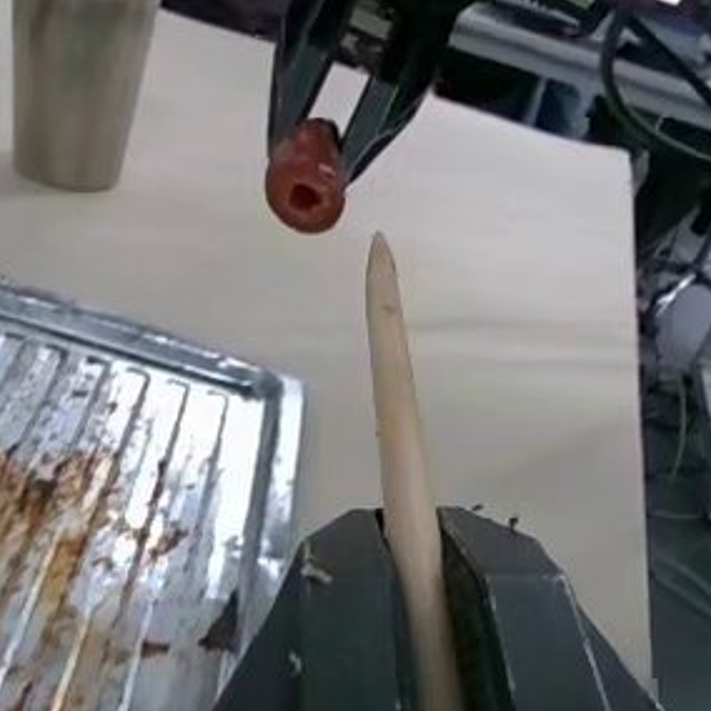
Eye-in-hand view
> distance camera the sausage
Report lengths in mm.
It's 238 mm away.
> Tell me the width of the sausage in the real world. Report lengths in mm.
I'd estimate 18 mm.
